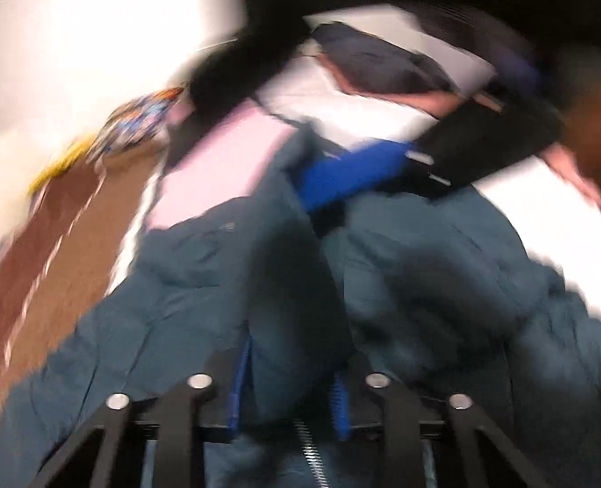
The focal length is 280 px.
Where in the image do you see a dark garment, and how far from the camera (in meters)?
(380, 66), 0.813 meters

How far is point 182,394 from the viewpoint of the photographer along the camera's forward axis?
6.7 centimetres

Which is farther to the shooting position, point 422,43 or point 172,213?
point 422,43

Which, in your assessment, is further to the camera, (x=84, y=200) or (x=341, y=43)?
(x=341, y=43)

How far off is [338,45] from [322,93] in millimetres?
262

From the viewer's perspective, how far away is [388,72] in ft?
2.538

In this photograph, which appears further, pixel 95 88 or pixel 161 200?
pixel 95 88

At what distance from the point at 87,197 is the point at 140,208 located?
492 mm

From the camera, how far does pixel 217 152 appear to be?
0.680 metres

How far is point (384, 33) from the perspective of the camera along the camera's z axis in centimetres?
130.7

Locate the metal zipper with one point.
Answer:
(323, 485)

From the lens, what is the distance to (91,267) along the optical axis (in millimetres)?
392

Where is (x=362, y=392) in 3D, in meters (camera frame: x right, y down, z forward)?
(0.020, 0.046, 0.076)

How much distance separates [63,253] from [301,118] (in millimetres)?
748

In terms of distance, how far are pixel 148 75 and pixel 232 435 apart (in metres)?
1.583

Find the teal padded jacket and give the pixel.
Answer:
(183, 308)

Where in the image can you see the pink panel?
[218,165]

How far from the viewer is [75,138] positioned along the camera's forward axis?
0.981m

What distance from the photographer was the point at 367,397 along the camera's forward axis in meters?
0.074

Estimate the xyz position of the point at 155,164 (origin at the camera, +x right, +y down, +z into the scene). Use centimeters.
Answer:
(-46.3, -26.4, 78.8)

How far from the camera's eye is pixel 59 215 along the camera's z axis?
2.381ft
